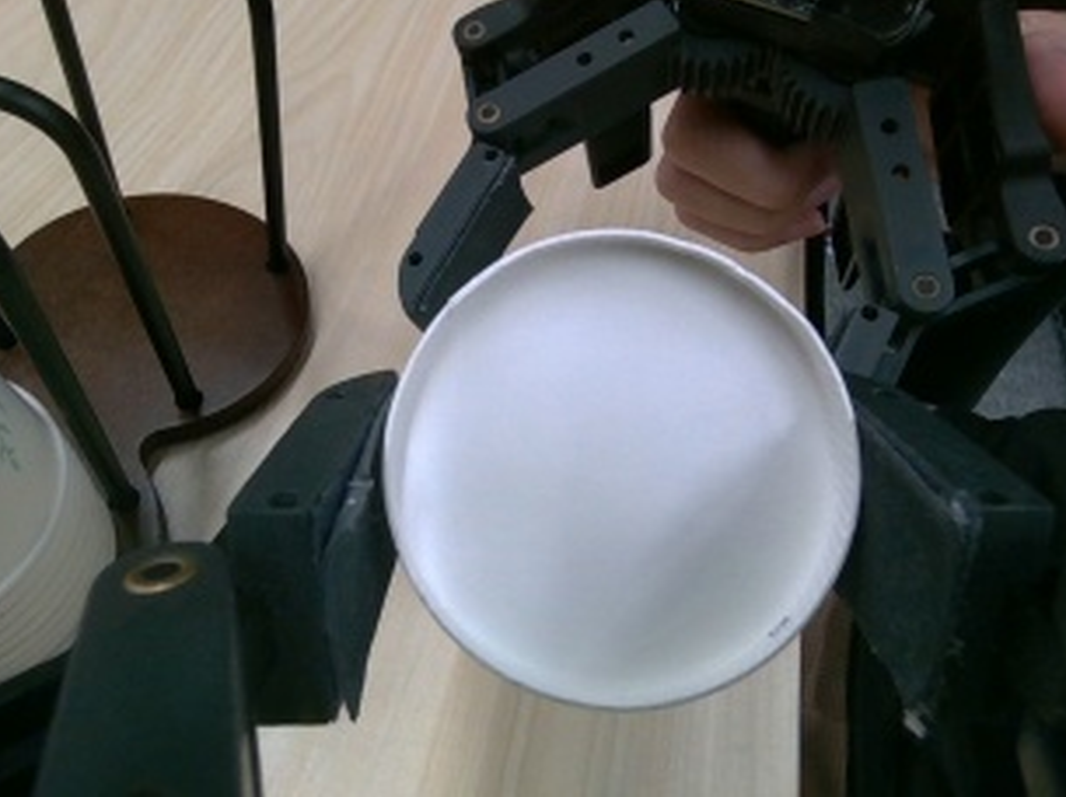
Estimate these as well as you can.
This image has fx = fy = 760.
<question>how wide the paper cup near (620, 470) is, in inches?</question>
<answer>2.0</answer>
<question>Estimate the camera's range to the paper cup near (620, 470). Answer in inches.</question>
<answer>3.3</answer>
